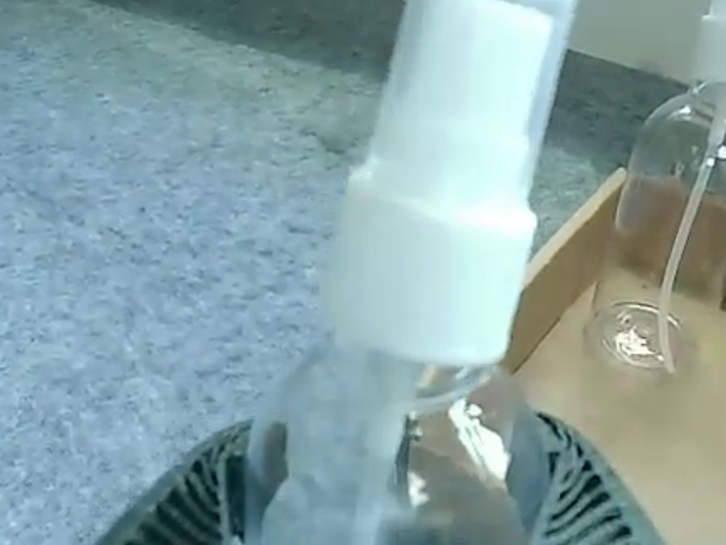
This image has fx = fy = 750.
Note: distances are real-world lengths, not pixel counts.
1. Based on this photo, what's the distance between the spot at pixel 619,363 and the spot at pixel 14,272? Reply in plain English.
My estimate is 237 mm.
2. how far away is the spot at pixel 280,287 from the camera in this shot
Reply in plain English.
It's roughly 303 mm from the lens.
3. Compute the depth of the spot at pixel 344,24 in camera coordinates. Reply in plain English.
496 mm, roughly.
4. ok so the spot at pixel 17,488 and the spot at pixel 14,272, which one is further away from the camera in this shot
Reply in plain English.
Probably the spot at pixel 14,272.
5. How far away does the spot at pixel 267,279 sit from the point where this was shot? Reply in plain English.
Somewhere near 307 mm.
